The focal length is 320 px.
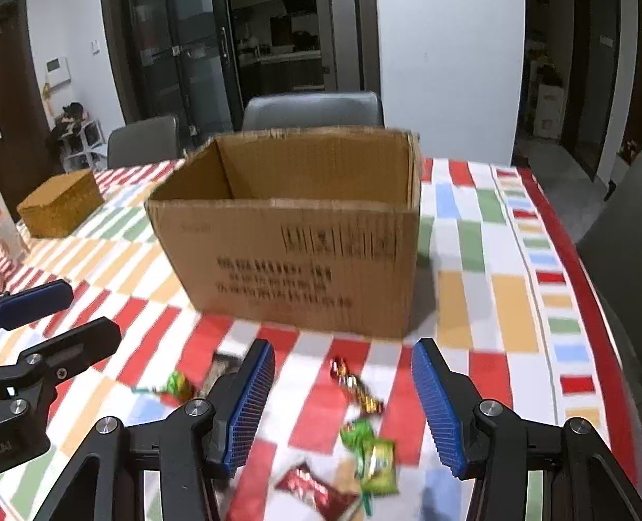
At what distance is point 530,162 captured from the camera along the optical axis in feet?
7.307

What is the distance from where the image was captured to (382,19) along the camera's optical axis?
1.009 metres

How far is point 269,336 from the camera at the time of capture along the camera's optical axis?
0.322 metres

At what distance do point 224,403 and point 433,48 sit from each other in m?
1.381

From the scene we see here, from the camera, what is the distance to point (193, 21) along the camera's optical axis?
128.2cm

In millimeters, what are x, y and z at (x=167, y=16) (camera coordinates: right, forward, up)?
(-887, 1271, 1353)

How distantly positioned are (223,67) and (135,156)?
0.859 metres

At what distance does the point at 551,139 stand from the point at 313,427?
3.721m

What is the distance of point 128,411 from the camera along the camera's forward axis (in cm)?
25.9

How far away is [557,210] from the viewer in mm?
1673

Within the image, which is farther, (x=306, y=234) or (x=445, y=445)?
(x=306, y=234)

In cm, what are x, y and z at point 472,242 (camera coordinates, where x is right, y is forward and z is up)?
(20.0, 39.6, 2.4)

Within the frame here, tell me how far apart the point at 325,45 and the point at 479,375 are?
1.632 m

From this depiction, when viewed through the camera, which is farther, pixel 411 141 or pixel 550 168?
pixel 550 168

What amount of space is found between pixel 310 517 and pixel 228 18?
1799 millimetres

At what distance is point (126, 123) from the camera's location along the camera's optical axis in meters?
1.673

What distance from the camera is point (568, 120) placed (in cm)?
237.8

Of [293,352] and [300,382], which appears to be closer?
[300,382]

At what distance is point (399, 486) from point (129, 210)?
2.234 feet

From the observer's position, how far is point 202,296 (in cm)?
32.9

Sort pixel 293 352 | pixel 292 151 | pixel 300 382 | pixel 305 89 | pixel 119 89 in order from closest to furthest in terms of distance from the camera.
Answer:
pixel 300 382
pixel 293 352
pixel 292 151
pixel 119 89
pixel 305 89

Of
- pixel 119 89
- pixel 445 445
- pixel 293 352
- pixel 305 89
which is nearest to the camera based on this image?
pixel 445 445

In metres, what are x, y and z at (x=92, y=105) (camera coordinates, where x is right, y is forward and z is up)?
(-1.600, 1.626, 1.054)
